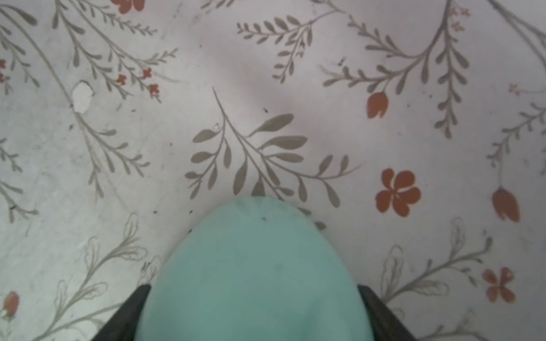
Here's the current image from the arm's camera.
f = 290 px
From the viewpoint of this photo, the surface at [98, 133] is 0.105 m away.
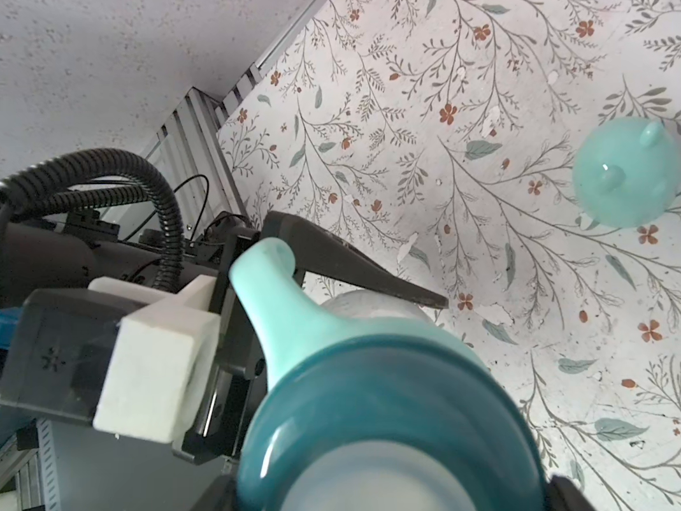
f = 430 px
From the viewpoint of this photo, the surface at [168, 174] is 0.649 m away.
